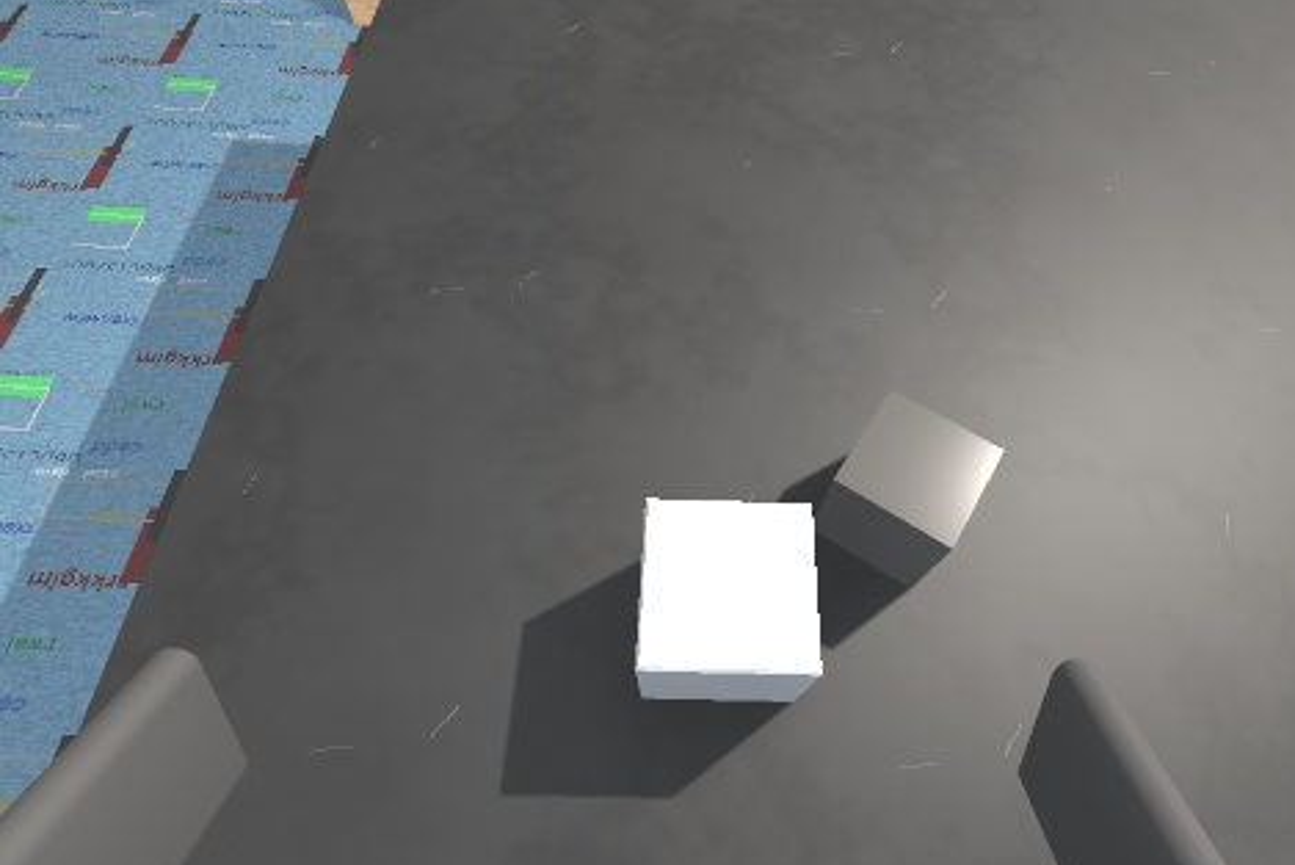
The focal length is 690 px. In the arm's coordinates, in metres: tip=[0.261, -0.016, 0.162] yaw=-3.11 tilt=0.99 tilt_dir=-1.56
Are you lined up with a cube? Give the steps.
Cube: at (727, 601)
Spot straight below the gripper: (654, 775)
Error right in the image ≈ 0.020 m
Error up in the image ≈ 0.044 m
Image right, in the arm's axes = (cos(yaw), sin(yaw)) = (cos(-3.11), sin(-3.11)) = (-1.000, -0.032)
Image up, in the arm's axes = (-sin(yaw), cos(yaw)) = (0.032, -1.000)
Move = error right × image right + error up × image up = 0.020 × (-1.000, -0.032) + 0.044 × (0.032, -1.000) = (-0.019, -0.045) m
Goal = tip + move = (0.261, -0.016) + (-0.019, -0.045) = (0.242, -0.061) m
Distance to move = √((-0.019)² + (-0.045)²) = 0.049 m
Lined up (within 0.02 m)? 0.049 ≥ 0.02, so no
